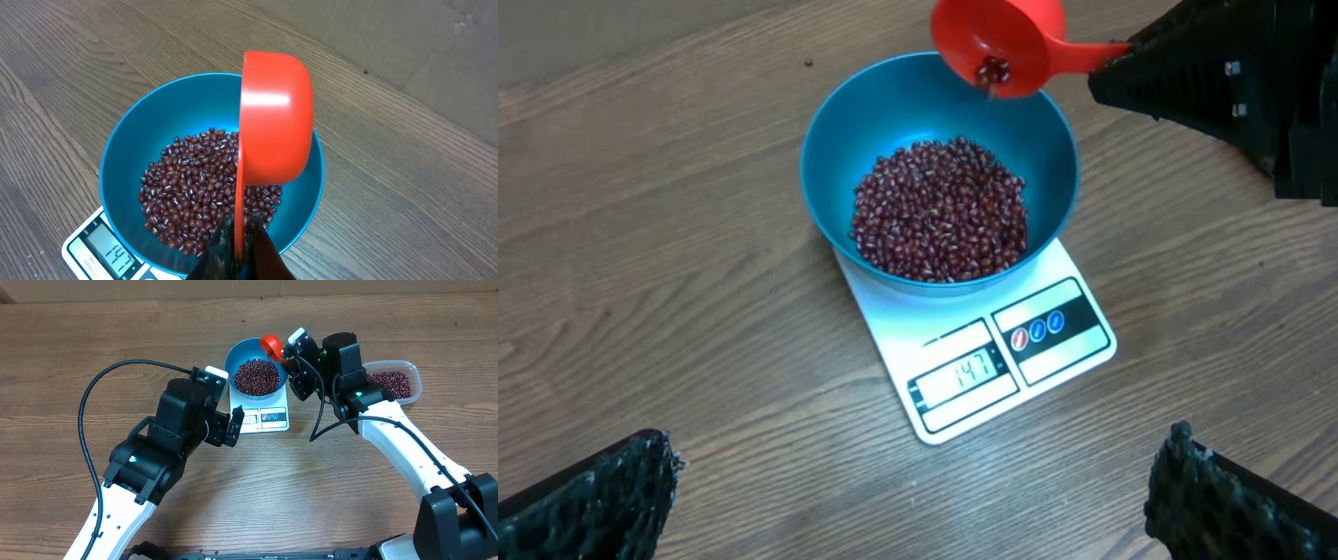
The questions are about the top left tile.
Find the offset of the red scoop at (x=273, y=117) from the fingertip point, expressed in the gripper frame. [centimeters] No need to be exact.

right by 1 cm / up by 4 cm / forward by 2 cm

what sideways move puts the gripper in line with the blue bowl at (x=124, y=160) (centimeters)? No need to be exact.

left by 10 cm

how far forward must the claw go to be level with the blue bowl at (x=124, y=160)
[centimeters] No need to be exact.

11 cm

